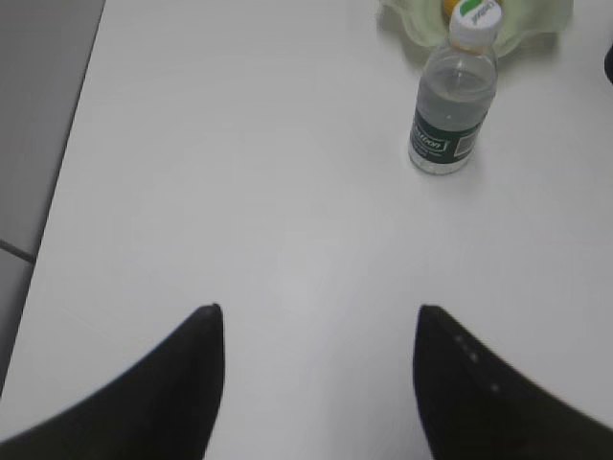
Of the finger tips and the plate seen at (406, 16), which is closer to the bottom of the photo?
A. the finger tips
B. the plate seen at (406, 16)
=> A.
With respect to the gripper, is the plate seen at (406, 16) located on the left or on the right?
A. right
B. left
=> A.
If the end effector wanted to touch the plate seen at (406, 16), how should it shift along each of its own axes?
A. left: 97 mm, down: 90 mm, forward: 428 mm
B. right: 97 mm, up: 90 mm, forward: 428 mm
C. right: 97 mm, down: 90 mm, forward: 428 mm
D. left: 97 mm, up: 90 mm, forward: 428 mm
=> B.
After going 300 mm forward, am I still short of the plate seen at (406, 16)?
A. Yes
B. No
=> A.
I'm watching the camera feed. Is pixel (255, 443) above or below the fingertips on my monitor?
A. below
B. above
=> A.
